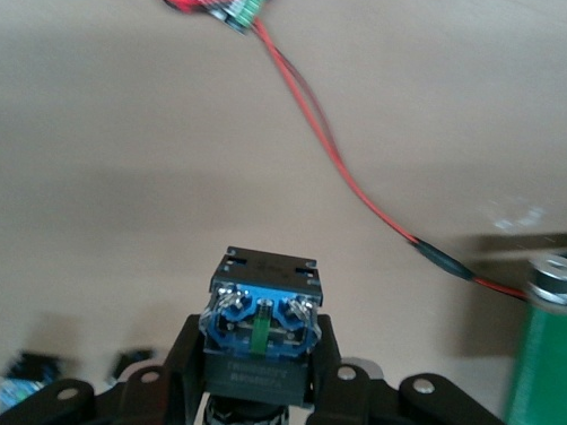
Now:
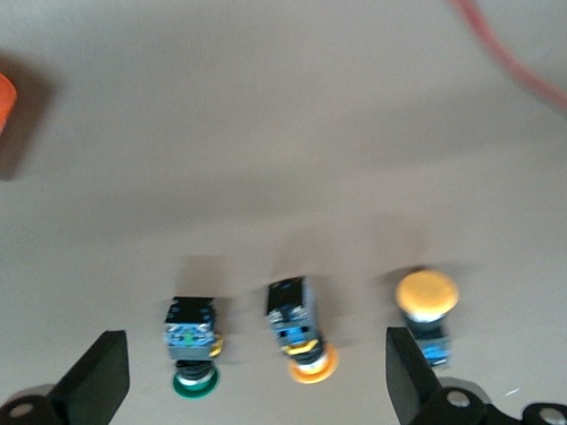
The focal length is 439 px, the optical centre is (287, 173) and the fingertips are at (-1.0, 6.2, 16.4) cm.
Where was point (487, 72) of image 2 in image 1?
[338, 194]
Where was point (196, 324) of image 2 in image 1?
[32, 382]
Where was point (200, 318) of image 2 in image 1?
[40, 376]
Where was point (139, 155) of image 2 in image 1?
[10, 209]
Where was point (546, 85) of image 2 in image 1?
[385, 212]
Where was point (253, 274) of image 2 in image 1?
[105, 339]
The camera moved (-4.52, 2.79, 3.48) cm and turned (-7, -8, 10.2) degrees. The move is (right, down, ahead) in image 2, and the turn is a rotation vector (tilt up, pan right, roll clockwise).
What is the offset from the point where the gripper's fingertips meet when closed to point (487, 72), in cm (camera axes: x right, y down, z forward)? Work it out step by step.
Same point in image 1: (338, 194)
Lens distortion: small
Corrected for the turn = (338, 194) rotated by (7, 8, -10.2) degrees = (400, 125)
Parallax in x = 400 - 487 = -87 px
Pixels from centre = 400 - 287 = 113 px
Depth = (focal length * move right - pixels from centre * move ahead) / parallax = (439 * (-4.52) - 113 * 3.48) / (-87) = (-1984.28 - 393.24) / (-87) = -2377.52 / (-87) = 27.3 cm
Right of the camera = (x - centre x) * depth / focal length = (487 - 287) * 27.3 / 439 = 12.4 cm
Down from the camera = (y - centre y) * depth / focal length = (72 - 173) * 27.3 / 439 = -6.3 cm
Offset = (right, down, depth) - fingertips = (12.4, -6.3, 27.3) - (-1.0, 6.2, 16.4) = (13.4, -12.5, 10.9) cm
Would closing now pinch that exact spot? no
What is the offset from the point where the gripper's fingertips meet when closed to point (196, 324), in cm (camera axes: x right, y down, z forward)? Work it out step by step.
Same point in image 1: (32, 382)
Lens distortion: small
Corrected for the turn = (32, 382) rotated by (7, 8, -10.2) degrees = (150, 341)
Parallax in x = 150 - 196 = -46 px
Pixels from centre = 150 - 287 = -137 px
Depth = (focal length * move right - pixels from centre * move ahead) / parallax = (439 * (-4.52) - (-137) * 3.48) / (-46) = (-1984.28 - (-476.76)) / (-46) = -1507.52 / (-46) = 32.8 cm
Right of the camera = (x - centre x) * depth / focal length = (196 - 287) * 32.8 / 439 = -6.8 cm
Down from the camera = (y - centre y) * depth / focal length = (324 - 173) * 32.8 / 439 = 11.3 cm
Offset = (right, down, depth) - fingertips = (-6.8, 11.3, 32.8) - (-1.0, 6.2, 16.4) = (-5.8, 5.1, 16.4) cm
Would closing now pinch that exact spot? no
